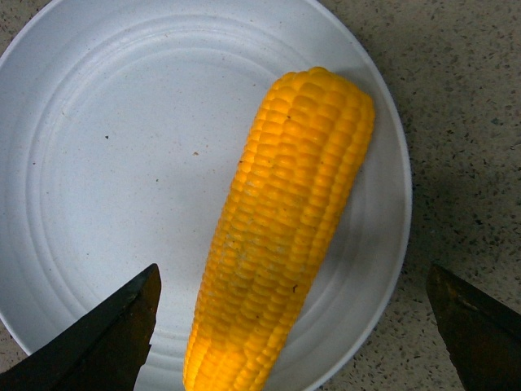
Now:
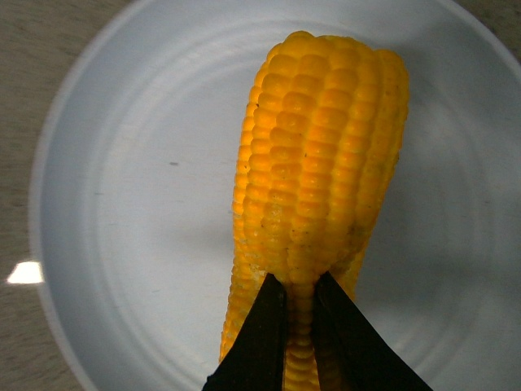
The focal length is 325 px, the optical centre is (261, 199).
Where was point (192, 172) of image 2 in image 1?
[123, 145]
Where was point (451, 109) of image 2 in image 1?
hidden
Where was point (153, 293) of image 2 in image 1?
[85, 256]
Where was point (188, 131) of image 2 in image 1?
[120, 108]
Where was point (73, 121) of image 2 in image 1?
[8, 93]
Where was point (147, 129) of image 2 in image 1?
[82, 105]
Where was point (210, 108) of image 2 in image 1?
[140, 88]
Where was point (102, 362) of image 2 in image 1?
[32, 320]
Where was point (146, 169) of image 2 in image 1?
[80, 142]
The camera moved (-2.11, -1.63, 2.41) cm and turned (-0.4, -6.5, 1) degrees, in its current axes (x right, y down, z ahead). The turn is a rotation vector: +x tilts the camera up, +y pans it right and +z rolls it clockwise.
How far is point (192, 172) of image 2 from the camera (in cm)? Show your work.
Same point in image 1: (123, 145)
Lens distortion: small
With the camera's turn undone = (123, 145) rotated by (0.4, 6.5, -1) degrees = (164, 147)
Disparity in x = 164 - 192 = -28 px
Pixels from centre = 164 - 261 = -97 px
Depth = (focal length × move right - pixels from centre × move ahead) / disparity = (325 × (-2.11) - (-97) × 2.41) / (-28) = (-685.75 - (-233.77)) / (-28) = -451.98 / (-28) = 16.1 cm
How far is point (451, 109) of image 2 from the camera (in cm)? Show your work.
Same point in image 1: hidden, so can't triangulate
Depth ≈ 11.5 cm
